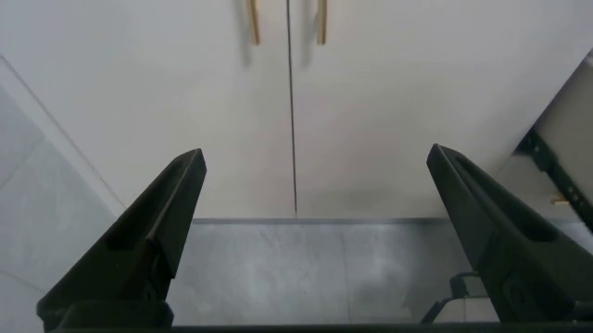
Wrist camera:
Query: is the camera less than 100cm away from the cabinet doors near (292, 102)
1) No 2) Yes
Result: 2
Query: Which one is less deep in the scene, point (275, 246) or point (49, 17)?
1) point (275, 246) 2) point (49, 17)
Result: 2
Query: Which is further into the scene, point (50, 121) or point (445, 30)?
1) point (50, 121) 2) point (445, 30)
Result: 1
Query: Can you tell how far point (384, 318) is from the camera?
1) 40.0cm 2) 113.4cm 3) 67.3cm
Result: 3
Query: Could you estimate how far point (376, 251) is from the camera?
1) 539.1cm 2) 73.8cm 3) 277.9cm 4) 143.2cm
Result: 2
Query: What's the depth of point (358, 189) in this frame?
1) 41.5cm 2) 60.4cm
Result: 2
Query: From point (445, 30), how far is the cabinet doors near (292, 102)?
1) 9.9cm 2) 21.4cm
Result: 2
